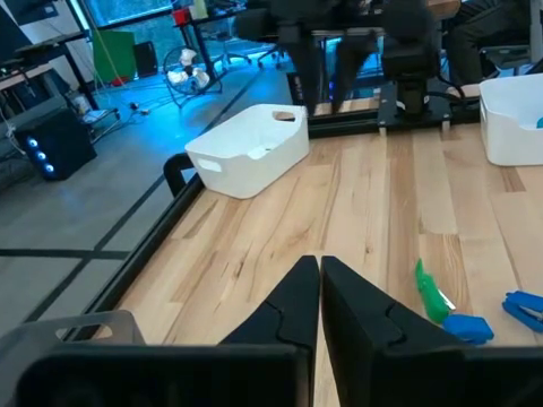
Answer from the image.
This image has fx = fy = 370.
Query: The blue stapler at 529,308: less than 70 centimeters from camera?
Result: Yes.
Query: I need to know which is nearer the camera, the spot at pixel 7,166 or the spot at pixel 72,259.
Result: spot at pixel 72,259
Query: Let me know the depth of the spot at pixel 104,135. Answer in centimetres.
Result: 401
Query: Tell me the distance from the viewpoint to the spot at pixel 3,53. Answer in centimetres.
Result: 347
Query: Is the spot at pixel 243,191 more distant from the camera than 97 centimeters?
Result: No.
